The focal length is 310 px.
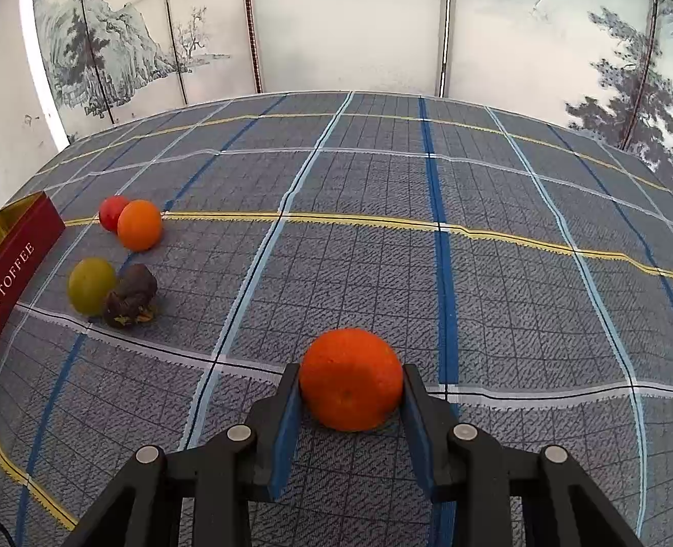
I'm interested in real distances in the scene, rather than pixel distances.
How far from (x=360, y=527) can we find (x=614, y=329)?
0.171 m

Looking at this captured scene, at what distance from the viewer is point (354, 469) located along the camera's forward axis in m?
0.100

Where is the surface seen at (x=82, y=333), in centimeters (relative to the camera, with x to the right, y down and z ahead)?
(-16.2, 3.5, 14.7)

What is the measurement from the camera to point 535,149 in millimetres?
290

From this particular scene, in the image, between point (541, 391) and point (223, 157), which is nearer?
point (541, 391)

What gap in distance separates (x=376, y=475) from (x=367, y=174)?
21.0cm

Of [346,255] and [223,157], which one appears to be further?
[223,157]

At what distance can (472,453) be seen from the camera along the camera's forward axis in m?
0.062

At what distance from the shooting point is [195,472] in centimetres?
6.2

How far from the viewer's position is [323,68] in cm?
69.5

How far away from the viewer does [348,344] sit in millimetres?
102

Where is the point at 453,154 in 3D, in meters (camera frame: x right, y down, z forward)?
(0.109, -0.114, 0.266)

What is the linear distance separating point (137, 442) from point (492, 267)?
207 mm

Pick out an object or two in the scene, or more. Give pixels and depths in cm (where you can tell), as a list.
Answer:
- grey-blue checked cloth (454, 264): 16.8 cm
- red fruit (111, 213): 20.3 cm
- painted folding screen (352, 19)
- orange (351, 379): 9.7 cm
- dark brown fruit (132, 295): 13.5 cm
- green fruit (91, 286): 14.0 cm

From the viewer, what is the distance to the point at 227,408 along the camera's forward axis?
119 millimetres

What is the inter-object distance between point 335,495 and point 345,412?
3.4cm

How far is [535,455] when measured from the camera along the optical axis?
62 mm

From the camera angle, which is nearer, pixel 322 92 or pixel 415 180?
pixel 415 180
